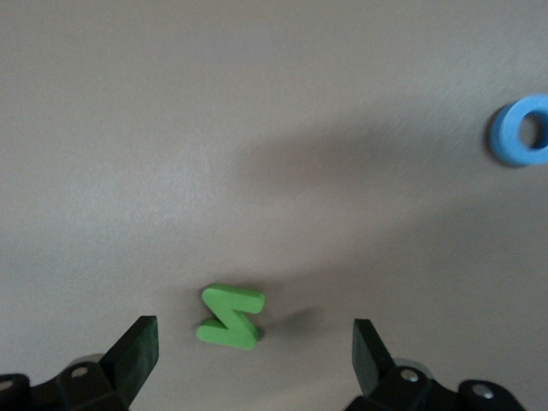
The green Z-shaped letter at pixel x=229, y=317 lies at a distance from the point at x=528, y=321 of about 15.7 cm.
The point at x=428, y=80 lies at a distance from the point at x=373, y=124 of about 3.4 cm.
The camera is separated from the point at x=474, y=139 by 16.4 cm.
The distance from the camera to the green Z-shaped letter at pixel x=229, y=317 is 17.2 cm.
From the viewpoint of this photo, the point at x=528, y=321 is 17.3 cm away.
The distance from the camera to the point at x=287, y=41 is 16.4 cm.
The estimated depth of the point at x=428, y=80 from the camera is 16.2 cm.
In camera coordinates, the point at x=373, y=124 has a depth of 16.6 cm.
